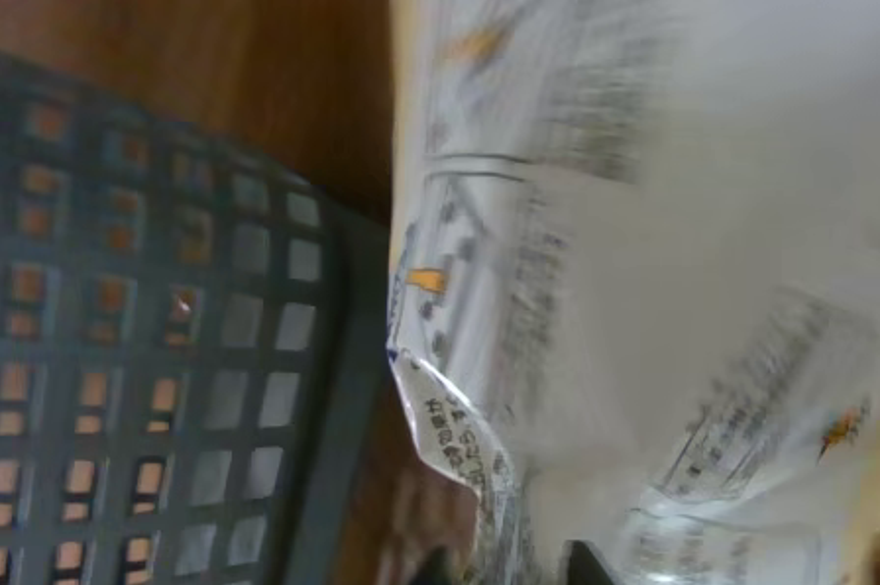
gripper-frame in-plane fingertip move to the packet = Right by 5 cm, then up by 4 cm.
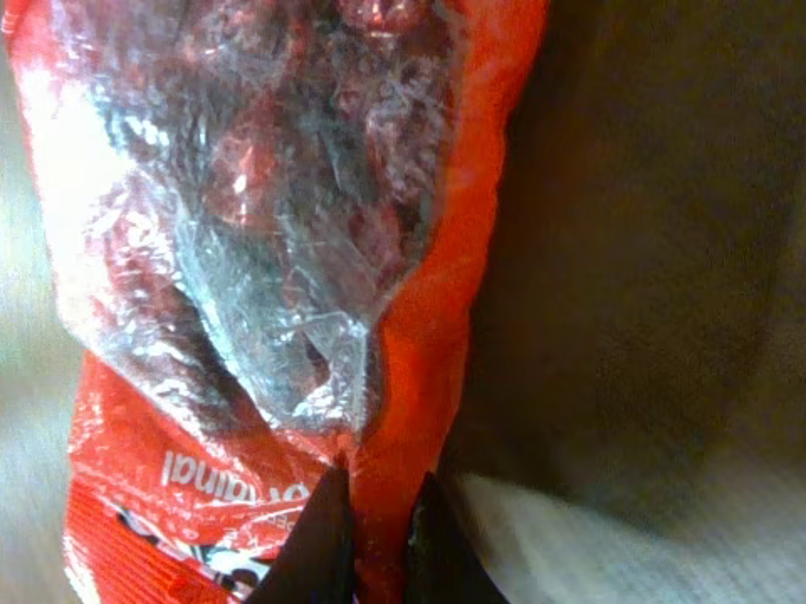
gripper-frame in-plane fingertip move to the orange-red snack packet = Left by 2 cm, then up by 6 cm.
